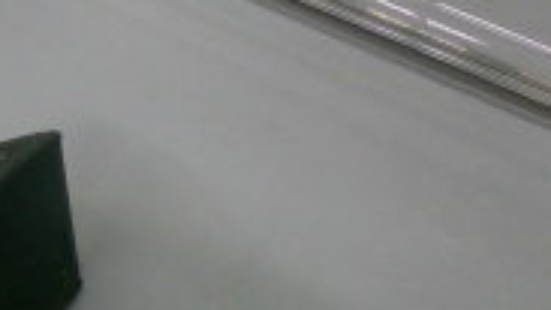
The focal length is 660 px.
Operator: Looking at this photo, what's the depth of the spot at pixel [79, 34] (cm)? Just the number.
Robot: 16.3
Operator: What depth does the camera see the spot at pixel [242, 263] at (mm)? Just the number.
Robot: 139
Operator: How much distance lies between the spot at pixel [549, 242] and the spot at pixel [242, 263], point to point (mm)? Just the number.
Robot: 64
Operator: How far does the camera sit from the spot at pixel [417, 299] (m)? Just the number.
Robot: 0.133
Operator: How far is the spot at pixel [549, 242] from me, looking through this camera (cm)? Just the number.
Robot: 13.3
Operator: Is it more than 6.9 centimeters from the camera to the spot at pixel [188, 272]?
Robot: yep
